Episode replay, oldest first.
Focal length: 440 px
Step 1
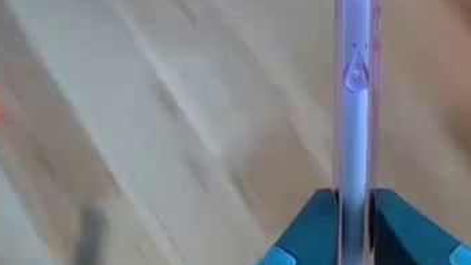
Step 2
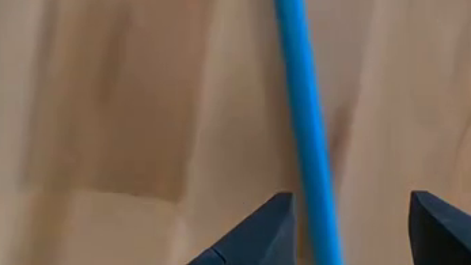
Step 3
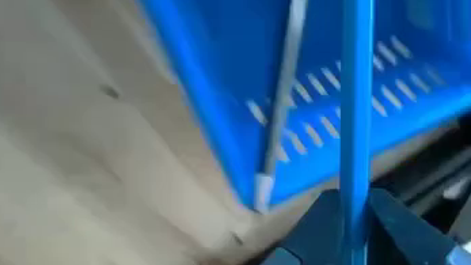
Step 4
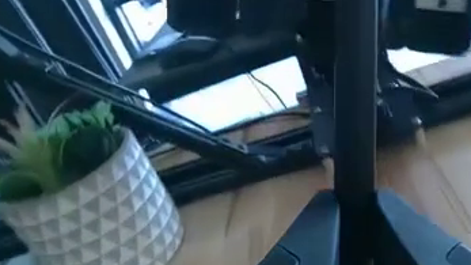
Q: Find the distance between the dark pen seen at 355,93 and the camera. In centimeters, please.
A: 9.8 centimeters
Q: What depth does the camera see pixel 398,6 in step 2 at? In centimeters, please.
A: 11.9 centimeters
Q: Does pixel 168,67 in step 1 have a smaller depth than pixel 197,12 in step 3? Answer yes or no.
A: No
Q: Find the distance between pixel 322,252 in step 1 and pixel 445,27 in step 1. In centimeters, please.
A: 17.0 centimeters
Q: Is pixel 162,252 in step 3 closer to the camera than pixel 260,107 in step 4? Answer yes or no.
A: Yes
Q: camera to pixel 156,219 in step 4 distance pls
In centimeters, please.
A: 44.9 centimeters
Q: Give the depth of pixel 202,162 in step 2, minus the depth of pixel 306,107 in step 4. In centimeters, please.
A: -51.7 centimeters
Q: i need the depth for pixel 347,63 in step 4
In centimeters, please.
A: 9.8 centimeters
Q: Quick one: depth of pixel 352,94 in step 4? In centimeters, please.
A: 9.8 centimeters
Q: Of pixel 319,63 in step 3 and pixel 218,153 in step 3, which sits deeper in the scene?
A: Pixel 319,63 in step 3
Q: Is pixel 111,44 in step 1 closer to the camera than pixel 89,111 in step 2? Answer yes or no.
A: No
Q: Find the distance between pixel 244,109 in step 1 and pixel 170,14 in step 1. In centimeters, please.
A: 6.6 centimeters
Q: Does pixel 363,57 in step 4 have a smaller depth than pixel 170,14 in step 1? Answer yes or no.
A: Yes
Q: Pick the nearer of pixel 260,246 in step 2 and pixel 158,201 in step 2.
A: Pixel 260,246 in step 2
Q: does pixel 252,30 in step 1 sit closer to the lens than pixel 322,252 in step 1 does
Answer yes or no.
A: No
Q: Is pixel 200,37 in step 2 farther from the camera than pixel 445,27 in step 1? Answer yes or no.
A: No
